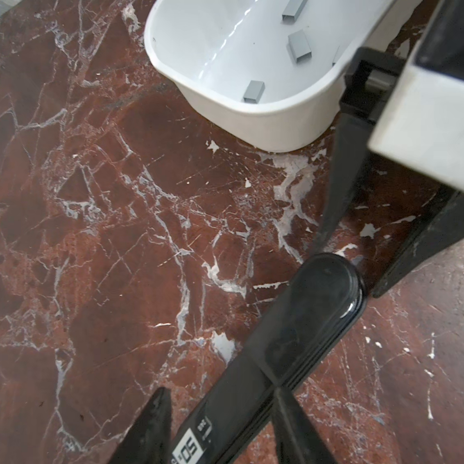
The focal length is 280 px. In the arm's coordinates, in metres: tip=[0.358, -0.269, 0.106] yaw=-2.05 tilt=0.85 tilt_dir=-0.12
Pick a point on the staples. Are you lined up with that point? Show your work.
Staples: pixel (299, 44)
Where the gripper would land if lowered straight down: (255, 383)
Offset right in the image ≈ 0.038 m
Offset up in the image ≈ 0.243 m
Image right, in the arm's axes = (cos(yaw), sin(yaw)) = (cos(-2.05), sin(-2.05)) = (-0.461, -0.887)
Image up, in the arm's axes = (-sin(yaw), cos(yaw)) = (0.887, -0.461)
Move = offset right × image right + offset up × image up = 0.038 × (-0.461, -0.887) + 0.243 × (0.887, -0.461) = (0.198, -0.146) m
Goal = tip + move = (0.358, -0.269) + (0.198, -0.146) = (0.556, -0.415) m
Length of the move = √(0.198² + (-0.146)²) = 0.246 m
Lined up (within 0.02 m)? 0.246 ≥ 0.02, so no
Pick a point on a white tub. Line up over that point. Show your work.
White tub: pixel (256, 115)
Where the gripper would land if lowered straight down: (255, 383)
Offset right in the image ≈ 0.010 m
Offset up in the image ≈ 0.139 m
Image right, in the arm's axes = (cos(yaw), sin(yaw)) = (cos(-2.05), sin(-2.05)) = (-0.461, -0.887)
Image up, in the arm's axes = (-sin(yaw), cos(yaw)) = (0.887, -0.461)
Move = offset right × image right + offset up × image up = 0.010 × (-0.461, -0.887) + 0.139 × (0.887, -0.461) = (0.119, -0.073) m
Goal = tip + move = (0.358, -0.269) + (0.119, -0.073) = (0.477, -0.342) m
Length of the move = √(0.119² + (-0.073)²) = 0.140 m
Lined up before the move (within 0.02 m)? 0.140 ≥ 0.02, so no
